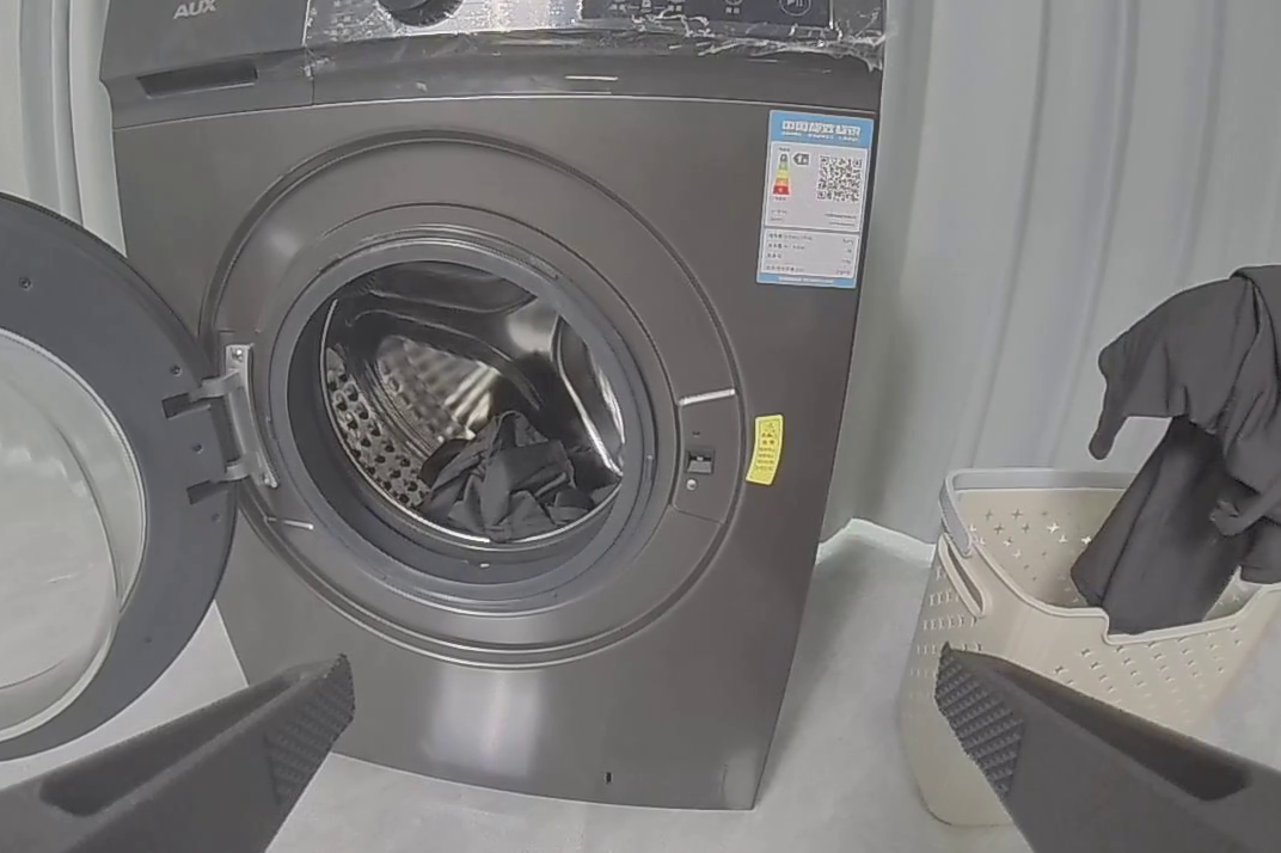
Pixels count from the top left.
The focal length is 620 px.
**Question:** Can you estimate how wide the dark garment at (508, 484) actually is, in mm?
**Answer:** Approx. 140 mm.

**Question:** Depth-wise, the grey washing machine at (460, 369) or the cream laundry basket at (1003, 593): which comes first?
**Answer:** The cream laundry basket.

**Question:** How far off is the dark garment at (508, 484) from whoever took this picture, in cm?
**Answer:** Approx. 58.4 cm.

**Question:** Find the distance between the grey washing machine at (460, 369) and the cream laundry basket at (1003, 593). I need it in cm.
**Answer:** Approx. 64.2 cm.

